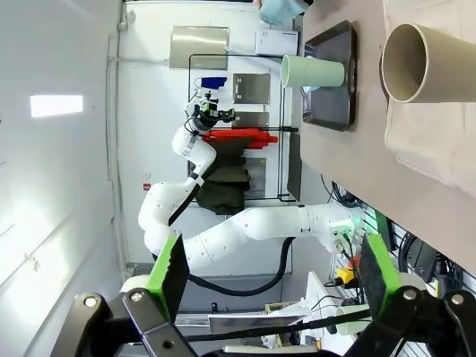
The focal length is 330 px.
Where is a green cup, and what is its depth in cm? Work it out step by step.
Location: (298, 72)
Opposite edges: (312, 58), (312, 85)
Apparent size = 85 − 58 = 27 px
Real size ≈ 7.0 cm
Distance = focal length × real size ÷ apparent size = 330 × 7.0 ÷ 27 = 85.6 cm
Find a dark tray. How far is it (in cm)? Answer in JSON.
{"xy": [329, 106], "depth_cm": 93.7}
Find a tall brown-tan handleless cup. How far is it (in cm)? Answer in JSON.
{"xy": [430, 65], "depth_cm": 27.4}
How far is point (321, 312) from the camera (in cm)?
120.1
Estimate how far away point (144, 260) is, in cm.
463.1
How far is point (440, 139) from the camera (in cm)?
46.4
